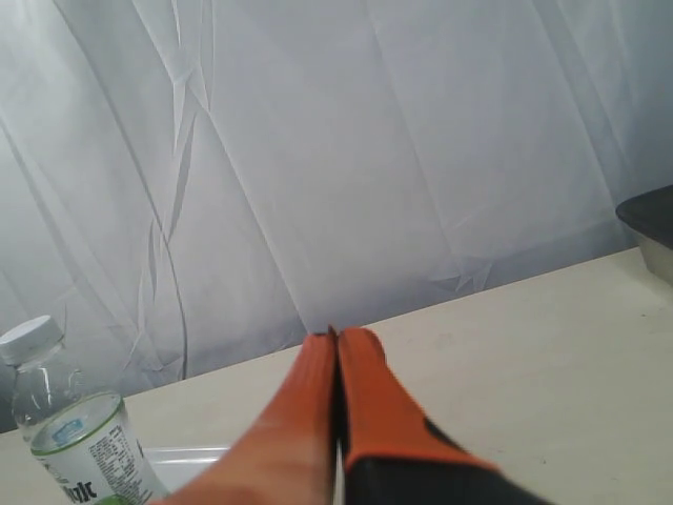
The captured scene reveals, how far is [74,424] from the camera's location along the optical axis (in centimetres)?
38.3

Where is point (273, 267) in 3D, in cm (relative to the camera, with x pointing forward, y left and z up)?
(80.0, 9.5, -5.6)

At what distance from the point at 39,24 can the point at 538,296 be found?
76.8 cm

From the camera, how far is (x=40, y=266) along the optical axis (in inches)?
33.42

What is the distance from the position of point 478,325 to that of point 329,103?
13.90 inches

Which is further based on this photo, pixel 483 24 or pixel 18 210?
pixel 18 210

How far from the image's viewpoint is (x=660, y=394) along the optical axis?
429 millimetres

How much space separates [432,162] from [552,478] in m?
0.437

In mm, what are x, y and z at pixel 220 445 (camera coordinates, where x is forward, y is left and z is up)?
(585, 129, -240)

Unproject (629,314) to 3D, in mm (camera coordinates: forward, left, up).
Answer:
(548, -308, -87)

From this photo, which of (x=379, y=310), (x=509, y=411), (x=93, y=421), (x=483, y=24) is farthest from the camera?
(x=379, y=310)

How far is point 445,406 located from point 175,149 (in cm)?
51.6

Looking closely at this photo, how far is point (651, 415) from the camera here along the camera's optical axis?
412 millimetres

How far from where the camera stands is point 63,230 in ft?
2.706

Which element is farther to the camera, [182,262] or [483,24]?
[182,262]

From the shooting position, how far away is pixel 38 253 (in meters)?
0.843

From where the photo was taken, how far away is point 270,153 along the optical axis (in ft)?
2.448

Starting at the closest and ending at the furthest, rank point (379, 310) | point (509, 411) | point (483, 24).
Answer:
point (509, 411) < point (483, 24) < point (379, 310)

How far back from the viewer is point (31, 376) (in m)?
0.381

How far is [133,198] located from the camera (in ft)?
2.605

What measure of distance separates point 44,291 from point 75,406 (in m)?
0.555

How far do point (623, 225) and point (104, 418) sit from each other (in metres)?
0.673

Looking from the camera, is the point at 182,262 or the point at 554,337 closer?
the point at 554,337
